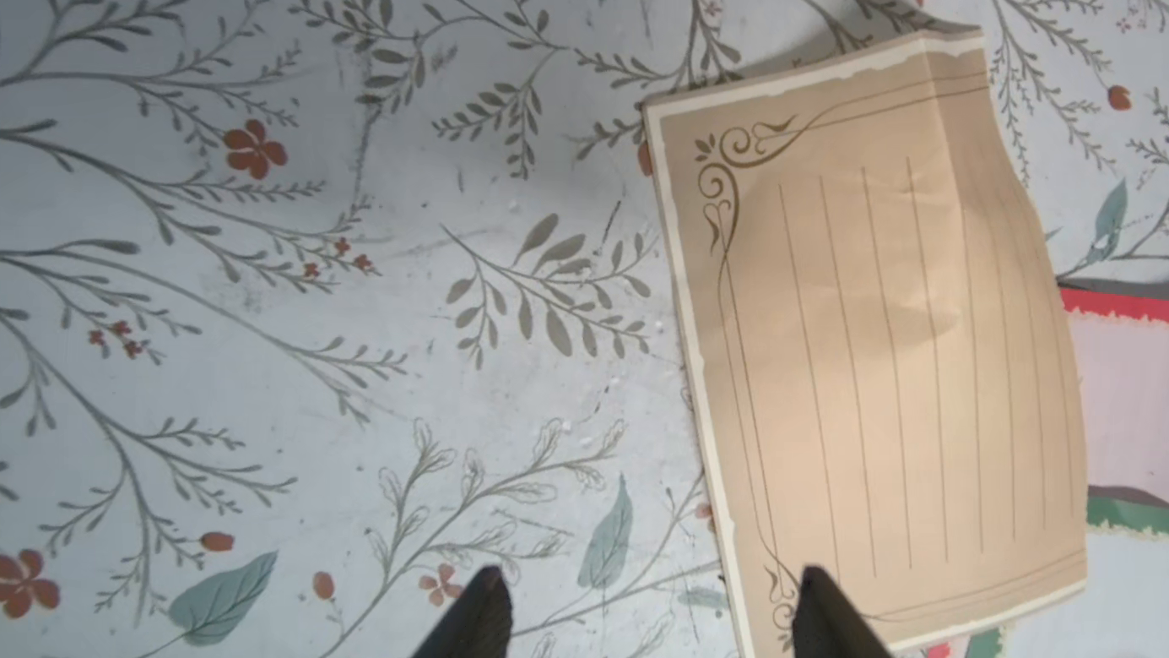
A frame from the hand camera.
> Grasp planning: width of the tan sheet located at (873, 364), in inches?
5.0 inches or so.
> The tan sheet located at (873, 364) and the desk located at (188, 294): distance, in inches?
Close to 7.7 inches.
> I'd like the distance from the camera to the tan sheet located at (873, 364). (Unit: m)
0.174 meters or so.
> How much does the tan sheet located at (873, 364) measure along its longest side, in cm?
Roughly 19.0 centimeters.
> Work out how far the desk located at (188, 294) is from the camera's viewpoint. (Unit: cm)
15.2 centimeters or so.
